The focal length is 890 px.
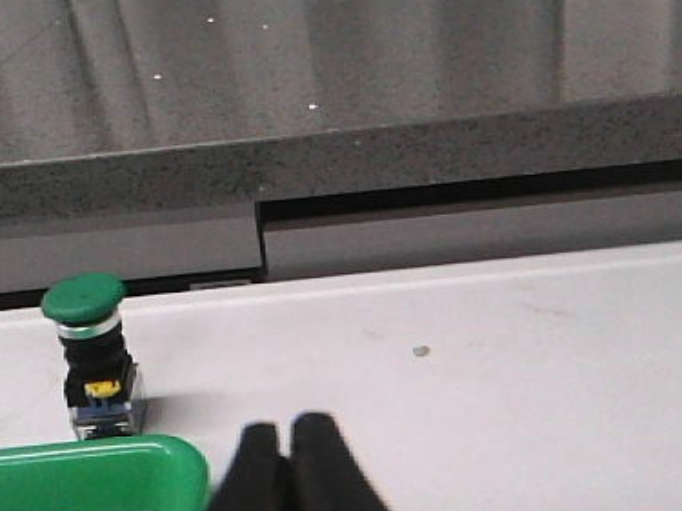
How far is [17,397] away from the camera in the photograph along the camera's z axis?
469mm

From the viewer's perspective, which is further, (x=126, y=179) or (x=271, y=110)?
(x=271, y=110)

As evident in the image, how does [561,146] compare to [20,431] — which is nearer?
[20,431]

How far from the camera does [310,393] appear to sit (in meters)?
0.453

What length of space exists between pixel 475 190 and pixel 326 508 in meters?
0.483

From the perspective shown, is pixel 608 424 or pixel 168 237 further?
pixel 168 237

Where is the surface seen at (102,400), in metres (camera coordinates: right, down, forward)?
(-0.109, 0.067, 0.406)

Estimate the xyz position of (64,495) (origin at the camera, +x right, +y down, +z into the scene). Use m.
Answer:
(-0.119, 0.103, 0.381)

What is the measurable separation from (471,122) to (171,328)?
209mm

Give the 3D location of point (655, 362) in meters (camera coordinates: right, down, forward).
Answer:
(0.154, 0.053, 0.456)

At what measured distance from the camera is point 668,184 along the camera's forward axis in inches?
22.05

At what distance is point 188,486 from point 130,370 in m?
0.074

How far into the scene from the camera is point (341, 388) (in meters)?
0.456

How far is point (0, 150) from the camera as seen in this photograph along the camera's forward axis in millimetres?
534

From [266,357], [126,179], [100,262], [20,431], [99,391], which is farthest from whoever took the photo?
[100,262]

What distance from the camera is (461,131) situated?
516mm

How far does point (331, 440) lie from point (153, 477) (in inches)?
11.57

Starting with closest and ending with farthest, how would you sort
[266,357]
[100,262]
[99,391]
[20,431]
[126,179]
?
[99,391] < [20,431] < [266,357] < [126,179] < [100,262]

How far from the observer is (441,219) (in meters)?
0.556

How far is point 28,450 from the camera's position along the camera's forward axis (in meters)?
0.383

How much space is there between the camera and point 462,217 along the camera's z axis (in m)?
0.557

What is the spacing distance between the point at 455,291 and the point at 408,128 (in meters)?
0.100

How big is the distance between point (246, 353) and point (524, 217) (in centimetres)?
19.5
